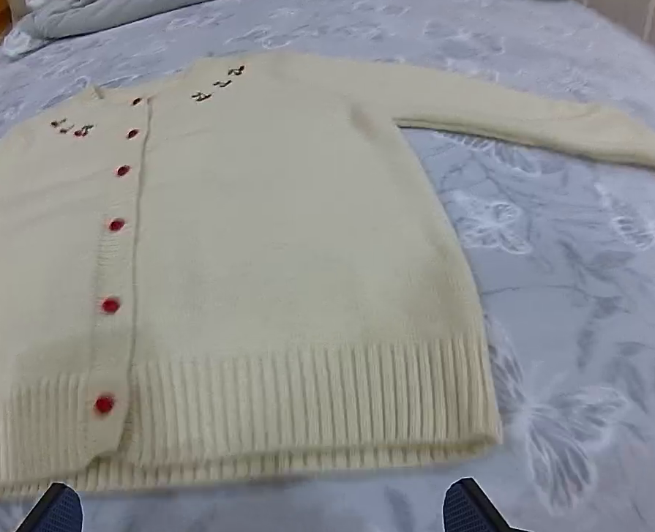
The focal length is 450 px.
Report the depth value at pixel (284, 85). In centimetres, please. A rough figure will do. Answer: Approximately 52 centimetres
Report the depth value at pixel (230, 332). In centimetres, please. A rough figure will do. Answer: Approximately 27 centimetres
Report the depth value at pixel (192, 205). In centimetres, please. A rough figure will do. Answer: Approximately 35 centimetres
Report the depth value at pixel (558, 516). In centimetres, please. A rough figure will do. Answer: Approximately 20 centimetres
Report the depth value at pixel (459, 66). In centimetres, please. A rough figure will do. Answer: Approximately 57 centimetres
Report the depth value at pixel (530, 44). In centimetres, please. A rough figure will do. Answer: Approximately 68 centimetres
